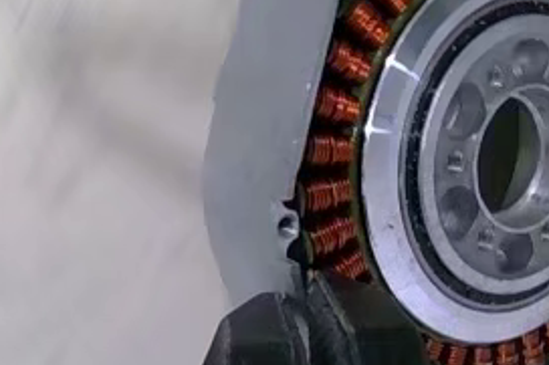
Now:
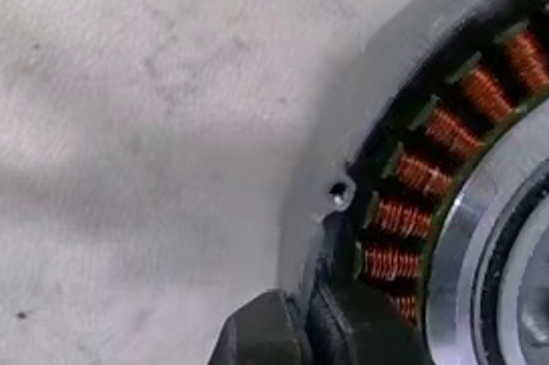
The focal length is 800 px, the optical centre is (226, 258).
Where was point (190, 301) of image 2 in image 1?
out of view
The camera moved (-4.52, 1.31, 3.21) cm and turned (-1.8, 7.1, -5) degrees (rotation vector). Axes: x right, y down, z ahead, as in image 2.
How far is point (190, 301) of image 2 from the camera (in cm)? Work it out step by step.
In image 1: out of view, so can't triangulate
Depth ≈ 10.1 cm
